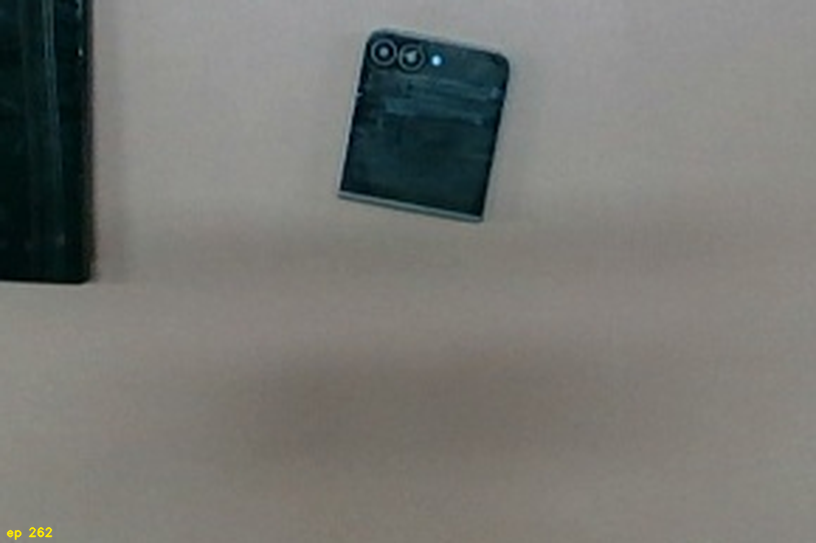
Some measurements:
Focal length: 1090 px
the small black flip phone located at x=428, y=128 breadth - 7.0 centimeters
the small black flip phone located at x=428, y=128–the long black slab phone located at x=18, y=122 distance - 19.7 centimeters
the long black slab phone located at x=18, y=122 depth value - 52.2 centimeters
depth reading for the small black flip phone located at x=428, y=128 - 52.5 centimeters
